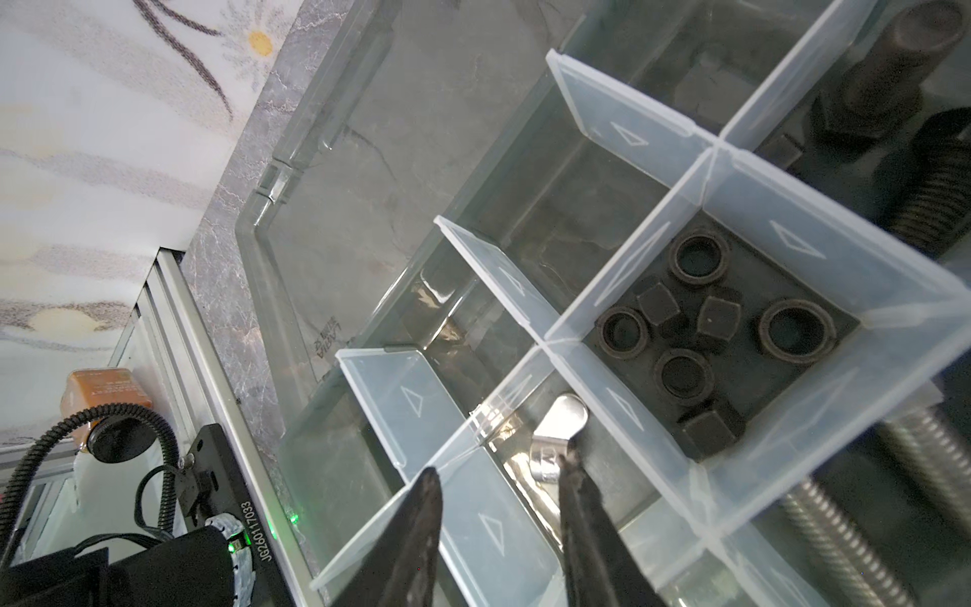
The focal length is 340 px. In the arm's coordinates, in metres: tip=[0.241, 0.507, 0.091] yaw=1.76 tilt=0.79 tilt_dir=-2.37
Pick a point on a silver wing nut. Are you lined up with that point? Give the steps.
Silver wing nut: at (559, 425)
Spot straight below the gripper: (559, 441)
Error right in the image ≈ 0.000 m
Error up in the image ≈ 0.006 m
Image right, in the arm's axes = (cos(yaw), sin(yaw)) = (cos(1.76), sin(1.76)) = (-0.188, 0.982)
Image up, in the arm's axes = (-sin(yaw), cos(yaw)) = (-0.982, -0.188)
Move = error right * image right + error up * image up = 0.000 * (-0.188, 0.982) + 0.006 * (-0.982, -0.188) = (-0.006, -0.001) m
New position = tip + move = (0.241, 0.507) + (-0.006, -0.001) = (0.235, 0.506) m
Distance to move = sqrt((-0.006)^2 + (-0.001)^2) = 0.006 m
Lined up (within 0.02 m)? 0.006 < 0.02, so yes
